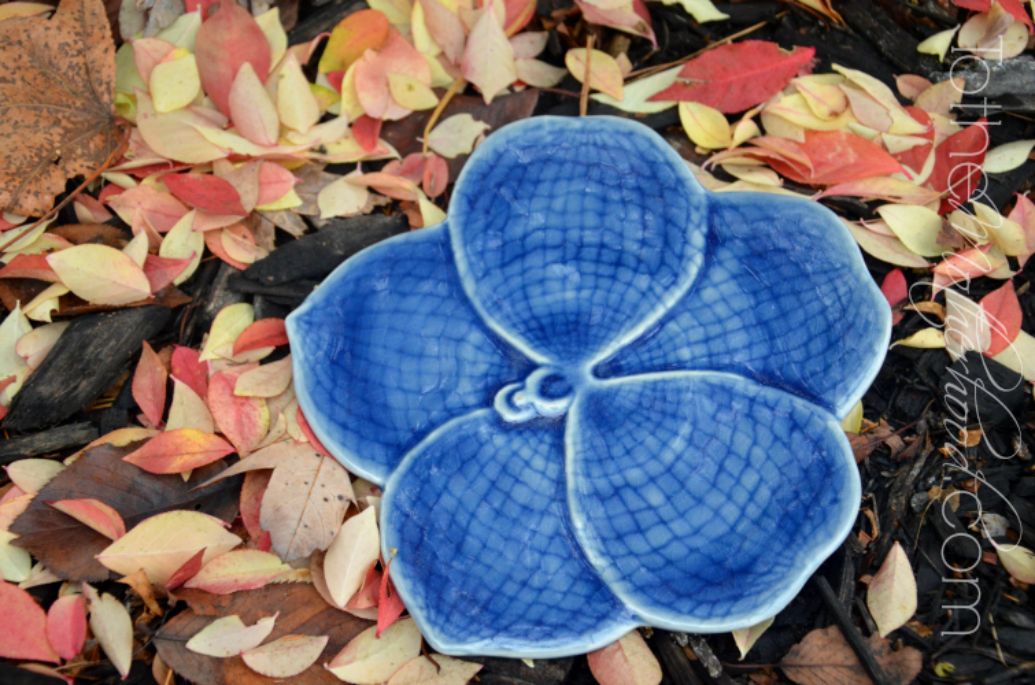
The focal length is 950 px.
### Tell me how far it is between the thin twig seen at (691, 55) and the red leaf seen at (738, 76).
approximately 2.6 cm

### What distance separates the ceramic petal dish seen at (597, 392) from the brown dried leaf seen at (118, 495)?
approximately 16.1 cm

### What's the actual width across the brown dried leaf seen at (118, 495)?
approximately 4.3 cm

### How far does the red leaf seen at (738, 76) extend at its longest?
approximately 6.4 cm

